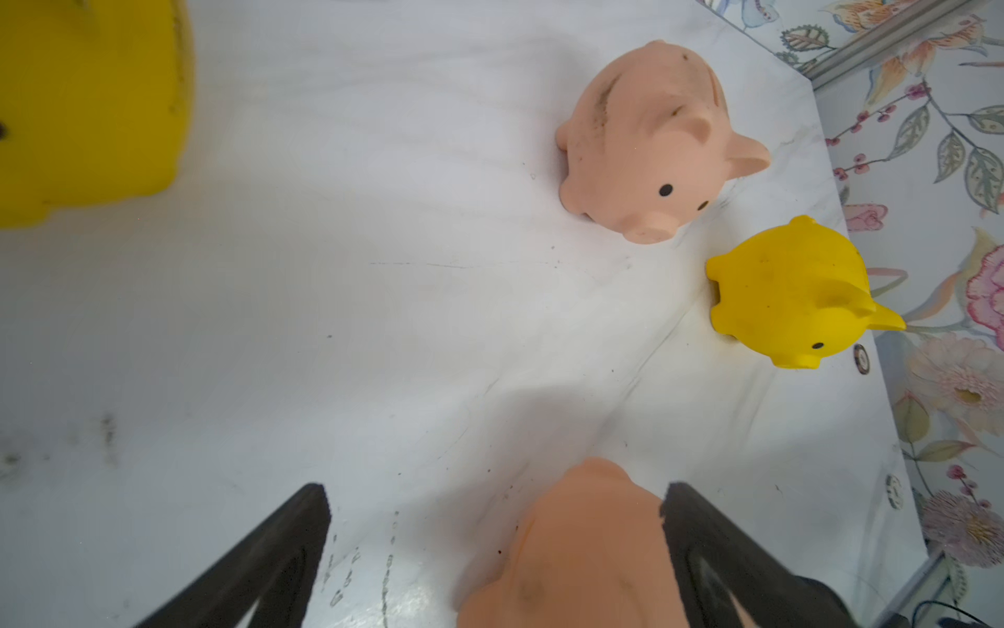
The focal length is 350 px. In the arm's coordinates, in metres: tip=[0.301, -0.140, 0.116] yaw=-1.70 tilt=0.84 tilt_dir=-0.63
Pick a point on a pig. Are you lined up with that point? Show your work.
Pig: pixel (587, 554)
Spot straight below the gripper: (404, 453)
Offset right in the image ≈ 0.063 m
Offset up in the image ≈ -0.033 m
Image right, in the arm's axes = (cos(yaw), sin(yaw)) = (cos(-1.70), sin(-1.70)) = (-0.129, -0.992)
Image up, in the arm's axes = (-sin(yaw), cos(yaw)) = (0.992, -0.129)
Move = offset right × image right + offset up × image up = 0.063 × (-0.129, -0.992) + (-0.033) × (0.992, -0.129) = (-0.041, -0.058) m
New position = tip + move = (0.301, -0.140) + (-0.041, -0.058) = (0.260, -0.198) m
Length of the move = √((-0.041)² + (-0.058)²) = 0.071 m
Lined up (within 0.02 m)? 0.071 ≥ 0.02, so no
